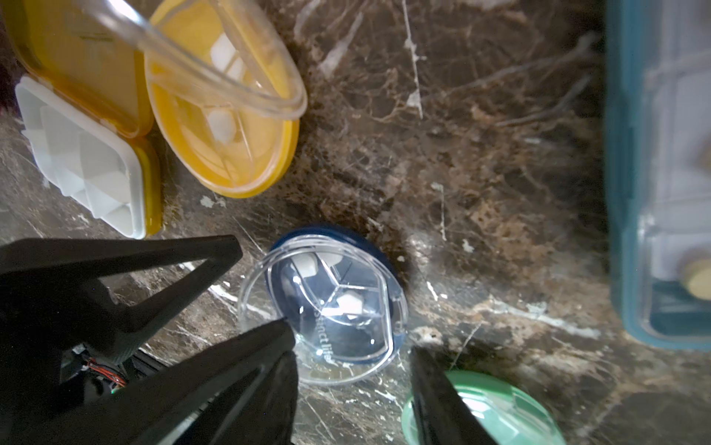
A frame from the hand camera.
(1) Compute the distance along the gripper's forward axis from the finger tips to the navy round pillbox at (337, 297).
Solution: Approximately 1.5 inches
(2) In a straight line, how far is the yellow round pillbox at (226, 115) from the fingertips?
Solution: Approximately 4.5 inches
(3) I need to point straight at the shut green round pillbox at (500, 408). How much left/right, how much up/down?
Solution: Right by 2.5 inches; down by 1.1 inches
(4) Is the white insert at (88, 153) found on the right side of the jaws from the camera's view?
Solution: Nope
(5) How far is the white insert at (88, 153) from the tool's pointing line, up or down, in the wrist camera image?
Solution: Up by 2.2 inches
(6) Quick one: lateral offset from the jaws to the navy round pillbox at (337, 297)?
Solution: Left by 0.4 inches
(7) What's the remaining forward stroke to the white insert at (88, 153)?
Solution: Approximately 3.2 inches
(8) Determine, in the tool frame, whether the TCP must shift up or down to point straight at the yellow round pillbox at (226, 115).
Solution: Up
